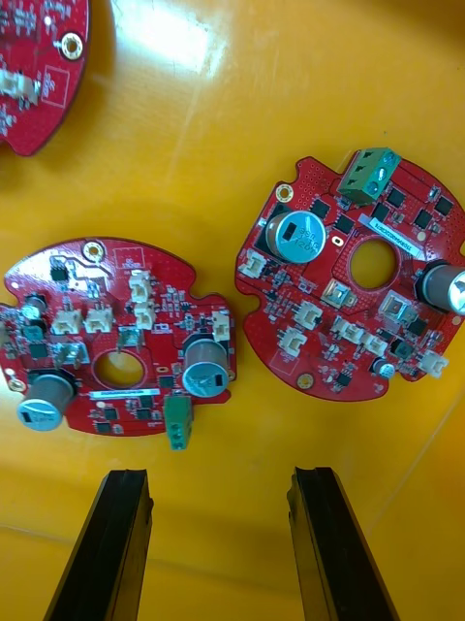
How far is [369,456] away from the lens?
17.8 centimetres

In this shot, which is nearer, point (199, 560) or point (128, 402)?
point (128, 402)

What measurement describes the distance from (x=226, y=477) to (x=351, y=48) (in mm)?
180

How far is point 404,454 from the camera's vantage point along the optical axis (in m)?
0.178

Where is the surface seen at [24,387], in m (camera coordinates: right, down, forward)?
(-0.080, 0.035, 0.151)

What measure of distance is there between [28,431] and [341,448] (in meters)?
0.142

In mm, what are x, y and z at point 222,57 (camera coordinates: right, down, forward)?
(0, -78, 121)

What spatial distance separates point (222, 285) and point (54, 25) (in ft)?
0.309

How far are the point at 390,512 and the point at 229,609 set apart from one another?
10.0 centimetres

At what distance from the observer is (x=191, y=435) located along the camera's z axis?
17.0 cm

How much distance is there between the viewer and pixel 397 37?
12.1 cm

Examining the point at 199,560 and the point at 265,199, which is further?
the point at 199,560

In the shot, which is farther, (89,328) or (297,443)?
(297,443)

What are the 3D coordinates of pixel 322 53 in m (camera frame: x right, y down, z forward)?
(0.032, -0.080, 0.122)

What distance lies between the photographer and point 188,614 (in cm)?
19.2

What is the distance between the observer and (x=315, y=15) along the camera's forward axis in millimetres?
118

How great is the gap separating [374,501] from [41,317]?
0.579ft

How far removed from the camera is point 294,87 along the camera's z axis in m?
0.124

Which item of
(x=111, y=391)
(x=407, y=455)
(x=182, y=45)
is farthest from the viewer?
(x=407, y=455)

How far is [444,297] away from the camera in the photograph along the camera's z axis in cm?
12.9

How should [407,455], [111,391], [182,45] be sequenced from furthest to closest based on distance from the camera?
[407,455], [111,391], [182,45]

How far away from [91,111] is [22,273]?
5.9cm

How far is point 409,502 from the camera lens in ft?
0.612
